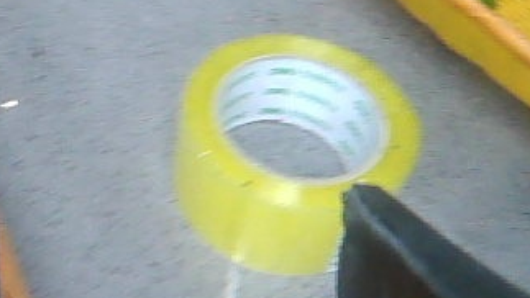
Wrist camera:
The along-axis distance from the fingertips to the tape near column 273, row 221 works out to 200 millimetres.
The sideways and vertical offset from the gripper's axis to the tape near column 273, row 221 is 48 millimetres right and 116 millimetres down.
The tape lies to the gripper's right.
